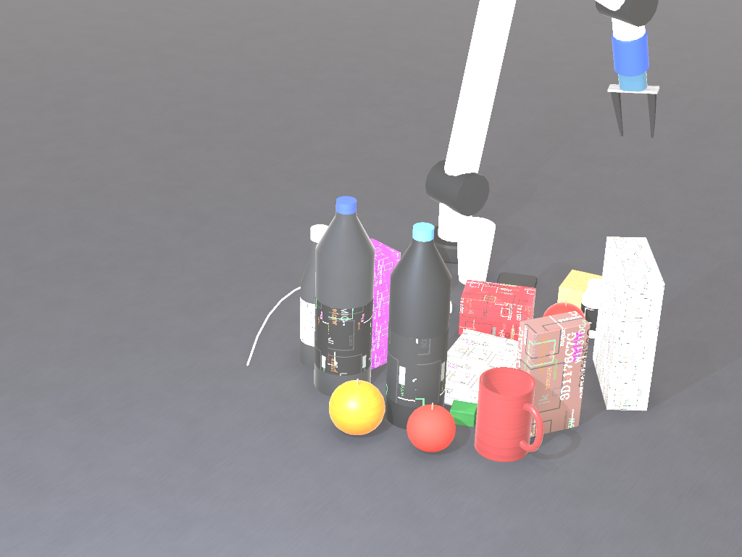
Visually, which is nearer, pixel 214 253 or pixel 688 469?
pixel 688 469

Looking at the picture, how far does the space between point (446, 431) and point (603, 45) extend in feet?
6.699

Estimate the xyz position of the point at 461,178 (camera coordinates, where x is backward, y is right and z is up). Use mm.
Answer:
(-2464, 163, 180)

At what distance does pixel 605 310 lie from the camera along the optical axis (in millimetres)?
2131

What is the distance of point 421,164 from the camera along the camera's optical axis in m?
2.944

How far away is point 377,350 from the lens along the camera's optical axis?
217.5 cm

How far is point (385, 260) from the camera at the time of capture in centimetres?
211.0

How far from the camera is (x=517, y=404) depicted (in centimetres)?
192.5

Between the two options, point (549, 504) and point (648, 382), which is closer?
point (549, 504)

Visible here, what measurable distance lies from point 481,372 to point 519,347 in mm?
179

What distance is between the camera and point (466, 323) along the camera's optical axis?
2.279 meters

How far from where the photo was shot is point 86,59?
3.502m

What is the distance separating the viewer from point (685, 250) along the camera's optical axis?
2.605 m

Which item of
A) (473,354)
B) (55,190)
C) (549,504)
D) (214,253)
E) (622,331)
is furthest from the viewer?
(55,190)

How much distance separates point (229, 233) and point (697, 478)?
1.058 m

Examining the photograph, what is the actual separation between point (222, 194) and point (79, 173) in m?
0.315

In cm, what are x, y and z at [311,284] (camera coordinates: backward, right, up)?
(-212.1, -9.2, -0.9)
